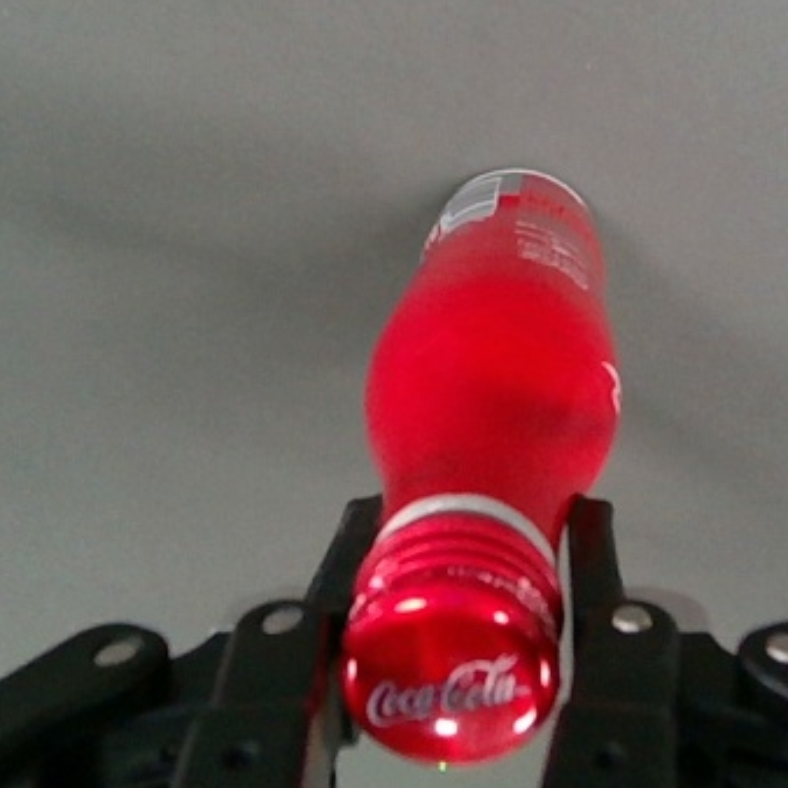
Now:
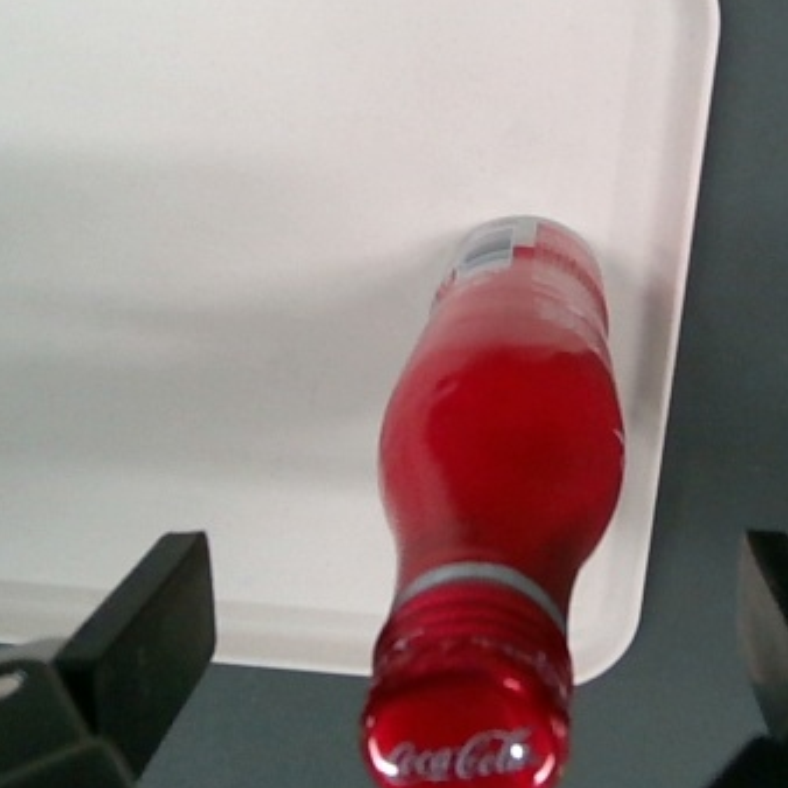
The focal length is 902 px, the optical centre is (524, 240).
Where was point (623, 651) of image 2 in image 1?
out of view
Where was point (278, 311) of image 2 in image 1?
out of view
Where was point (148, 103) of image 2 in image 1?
out of view
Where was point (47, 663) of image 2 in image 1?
on the gripper
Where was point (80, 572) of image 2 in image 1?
out of view
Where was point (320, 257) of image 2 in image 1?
out of view
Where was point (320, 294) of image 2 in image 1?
out of view
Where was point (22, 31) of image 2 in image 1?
out of view
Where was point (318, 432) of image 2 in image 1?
out of view
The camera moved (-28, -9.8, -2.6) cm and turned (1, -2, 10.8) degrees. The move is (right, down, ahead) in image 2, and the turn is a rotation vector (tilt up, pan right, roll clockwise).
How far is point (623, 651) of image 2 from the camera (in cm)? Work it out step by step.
Match in image 1: out of view, so can't triangulate
Depth by eye ≈ 32.2 cm
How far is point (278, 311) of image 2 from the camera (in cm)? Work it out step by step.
Match in image 1: out of view, so can't triangulate
Depth by eye ≈ 29.9 cm
